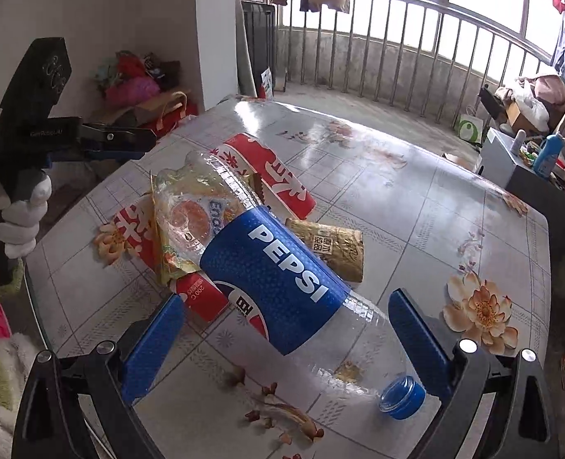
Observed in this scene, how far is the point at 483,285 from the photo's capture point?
21.7cm

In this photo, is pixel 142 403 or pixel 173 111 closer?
pixel 142 403

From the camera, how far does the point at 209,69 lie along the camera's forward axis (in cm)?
107.6

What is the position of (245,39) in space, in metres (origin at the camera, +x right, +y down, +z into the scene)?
(-0.216, -1.091, 1.149)

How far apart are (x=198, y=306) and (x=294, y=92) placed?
2247 millimetres

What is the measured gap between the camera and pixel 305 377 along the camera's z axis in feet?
0.562

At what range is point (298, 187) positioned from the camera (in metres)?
0.269

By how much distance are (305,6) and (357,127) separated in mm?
1802

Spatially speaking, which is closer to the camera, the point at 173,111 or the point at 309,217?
the point at 309,217

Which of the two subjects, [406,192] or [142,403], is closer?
[142,403]

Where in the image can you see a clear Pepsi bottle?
(279, 278)

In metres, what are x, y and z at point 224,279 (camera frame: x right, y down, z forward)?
(-0.034, 0.029, 0.142)

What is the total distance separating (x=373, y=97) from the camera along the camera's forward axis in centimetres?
199.9

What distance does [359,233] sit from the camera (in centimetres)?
22.9

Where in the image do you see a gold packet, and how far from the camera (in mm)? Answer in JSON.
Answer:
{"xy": [333, 249], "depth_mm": 215}

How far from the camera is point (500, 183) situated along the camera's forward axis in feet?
2.324

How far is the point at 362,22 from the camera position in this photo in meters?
1.540

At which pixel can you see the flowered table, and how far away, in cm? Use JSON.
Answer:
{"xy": [411, 207], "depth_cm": 30.0}

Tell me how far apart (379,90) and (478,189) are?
207.2 centimetres

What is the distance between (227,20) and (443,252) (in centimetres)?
141.4
